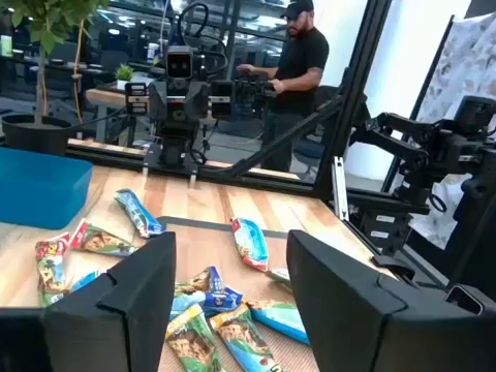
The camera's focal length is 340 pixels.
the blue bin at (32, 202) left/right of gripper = left
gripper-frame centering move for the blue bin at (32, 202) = left: 0.240 m and down: 0.112 m
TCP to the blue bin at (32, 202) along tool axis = 0.315 m
